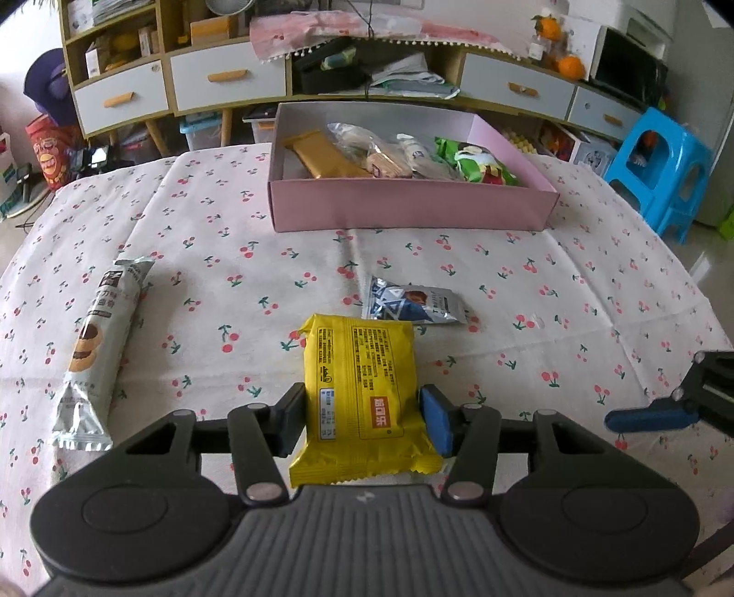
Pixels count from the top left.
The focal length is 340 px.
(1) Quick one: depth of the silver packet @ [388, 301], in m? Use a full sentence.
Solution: In this image, the depth of the silver packet @ [388, 301] is roughly 0.205 m.
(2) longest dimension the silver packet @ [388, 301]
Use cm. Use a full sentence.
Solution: The span of the silver packet @ [388, 301] along its longest direction is 6.3 cm.
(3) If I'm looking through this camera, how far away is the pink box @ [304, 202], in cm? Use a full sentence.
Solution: The depth of the pink box @ [304, 202] is 23.6 cm.
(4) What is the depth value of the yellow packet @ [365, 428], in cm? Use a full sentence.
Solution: The yellow packet @ [365, 428] appears at a camera distance of 13.3 cm.
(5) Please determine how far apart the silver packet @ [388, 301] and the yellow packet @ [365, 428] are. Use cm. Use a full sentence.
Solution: The yellow packet @ [365, 428] lies at a distance from the silver packet @ [388, 301] of about 9.1 cm.
